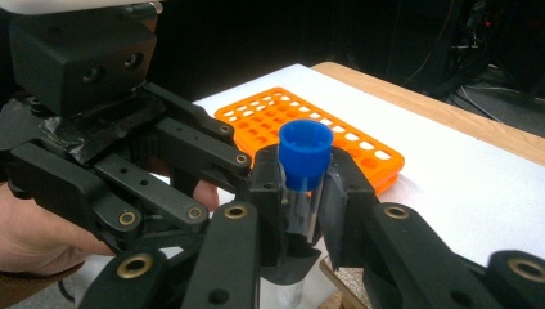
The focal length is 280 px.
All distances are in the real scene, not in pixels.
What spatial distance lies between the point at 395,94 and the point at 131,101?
1.680 ft

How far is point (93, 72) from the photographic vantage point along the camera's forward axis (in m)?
0.105

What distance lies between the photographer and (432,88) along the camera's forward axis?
153.6cm

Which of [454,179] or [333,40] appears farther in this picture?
[333,40]

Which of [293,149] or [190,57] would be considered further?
[190,57]

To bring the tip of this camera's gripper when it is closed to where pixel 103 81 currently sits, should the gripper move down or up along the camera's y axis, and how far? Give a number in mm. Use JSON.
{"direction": "up", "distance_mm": 36}

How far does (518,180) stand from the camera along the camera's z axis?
32.1 cm

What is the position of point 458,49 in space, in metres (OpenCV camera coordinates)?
(1.035, -0.581, 1.542)

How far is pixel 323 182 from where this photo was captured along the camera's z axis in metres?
0.080

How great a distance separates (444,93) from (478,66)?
1.395 ft

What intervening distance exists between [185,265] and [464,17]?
1.988 m

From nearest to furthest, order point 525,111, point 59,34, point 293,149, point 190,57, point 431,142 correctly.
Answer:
point 293,149 < point 59,34 < point 431,142 < point 190,57 < point 525,111

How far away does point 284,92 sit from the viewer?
0.447 m

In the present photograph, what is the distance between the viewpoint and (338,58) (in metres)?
1.642

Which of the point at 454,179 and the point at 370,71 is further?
the point at 370,71

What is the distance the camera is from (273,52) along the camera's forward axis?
137.2cm

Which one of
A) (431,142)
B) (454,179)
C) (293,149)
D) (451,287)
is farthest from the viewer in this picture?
(431,142)

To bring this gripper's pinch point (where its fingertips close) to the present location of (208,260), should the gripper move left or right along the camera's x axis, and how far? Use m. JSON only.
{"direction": "left", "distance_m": 0.020}

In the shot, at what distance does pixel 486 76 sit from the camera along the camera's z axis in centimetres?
178.7

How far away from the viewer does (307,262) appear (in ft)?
0.294

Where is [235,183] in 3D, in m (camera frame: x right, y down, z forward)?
(-0.017, 0.014, 0.134)

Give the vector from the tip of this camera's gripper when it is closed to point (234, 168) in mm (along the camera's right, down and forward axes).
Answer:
(-26, 0, 17)

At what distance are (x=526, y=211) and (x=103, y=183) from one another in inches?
14.91

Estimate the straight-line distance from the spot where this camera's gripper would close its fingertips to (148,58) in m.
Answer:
0.083

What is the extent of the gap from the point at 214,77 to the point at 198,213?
3.729ft

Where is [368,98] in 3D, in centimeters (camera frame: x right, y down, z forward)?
(17.2, -9.9, 49.8)

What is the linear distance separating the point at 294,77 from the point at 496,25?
1811 mm
